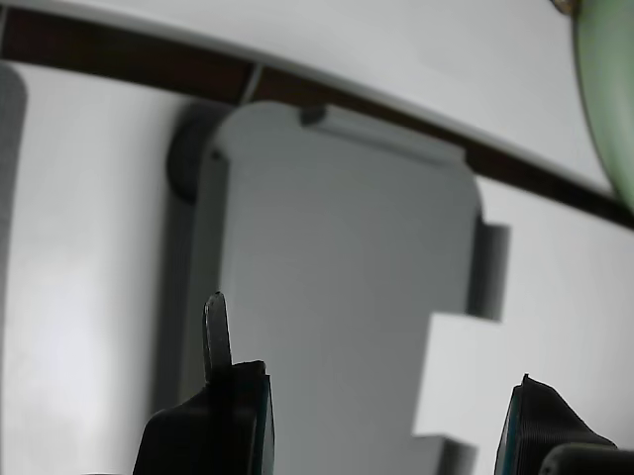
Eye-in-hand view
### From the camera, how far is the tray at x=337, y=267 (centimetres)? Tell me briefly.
From where the picture was taken, the tray at x=337, y=267 is about 32.6 centimetres away.

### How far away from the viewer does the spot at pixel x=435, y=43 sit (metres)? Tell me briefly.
The depth of the spot at pixel x=435, y=43 is 0.432 metres.

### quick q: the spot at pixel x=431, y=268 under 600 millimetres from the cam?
yes

